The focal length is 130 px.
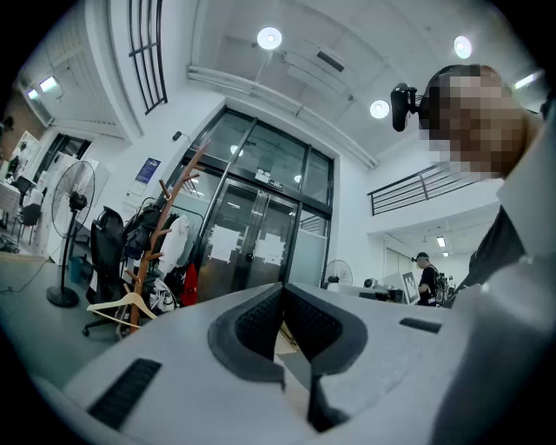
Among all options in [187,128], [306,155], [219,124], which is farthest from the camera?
[306,155]

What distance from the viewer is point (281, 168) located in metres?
2.904

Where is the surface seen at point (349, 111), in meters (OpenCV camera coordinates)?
(1.834, -2.867, 2.602)

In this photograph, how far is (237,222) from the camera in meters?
2.206

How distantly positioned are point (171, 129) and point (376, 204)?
5132mm

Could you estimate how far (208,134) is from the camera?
240.8 centimetres

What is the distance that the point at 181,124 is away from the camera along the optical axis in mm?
1795

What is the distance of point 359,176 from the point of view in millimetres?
3535

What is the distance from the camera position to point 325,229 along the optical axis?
3061mm

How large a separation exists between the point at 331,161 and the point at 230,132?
9.528 ft

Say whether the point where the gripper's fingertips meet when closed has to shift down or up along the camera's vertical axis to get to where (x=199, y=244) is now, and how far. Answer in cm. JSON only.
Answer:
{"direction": "down", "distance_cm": 31.5}

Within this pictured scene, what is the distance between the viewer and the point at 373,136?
2.954 metres

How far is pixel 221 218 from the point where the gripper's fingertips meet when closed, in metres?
2.236

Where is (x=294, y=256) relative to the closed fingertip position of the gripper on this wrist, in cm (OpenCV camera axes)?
(29.4, 66.1, 241.8)

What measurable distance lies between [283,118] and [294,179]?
162.7 cm

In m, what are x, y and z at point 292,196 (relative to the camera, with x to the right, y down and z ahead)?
(0.260, -0.494, 2.661)

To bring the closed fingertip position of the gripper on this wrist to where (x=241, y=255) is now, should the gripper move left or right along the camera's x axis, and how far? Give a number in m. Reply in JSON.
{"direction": "left", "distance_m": 0.657}

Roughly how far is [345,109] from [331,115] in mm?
412

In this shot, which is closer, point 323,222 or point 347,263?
point 347,263

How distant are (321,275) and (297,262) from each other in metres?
0.690

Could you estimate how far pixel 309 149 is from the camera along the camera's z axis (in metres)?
3.297

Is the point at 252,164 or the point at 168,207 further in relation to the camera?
the point at 252,164

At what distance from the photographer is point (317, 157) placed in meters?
3.523

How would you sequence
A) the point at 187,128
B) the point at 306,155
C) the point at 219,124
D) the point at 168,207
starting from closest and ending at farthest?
the point at 168,207, the point at 187,128, the point at 219,124, the point at 306,155

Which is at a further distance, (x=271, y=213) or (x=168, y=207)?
(x=271, y=213)

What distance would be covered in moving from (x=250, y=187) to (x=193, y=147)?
1.468 metres

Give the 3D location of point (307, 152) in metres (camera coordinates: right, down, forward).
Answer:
(0.759, -1.837, 3.250)
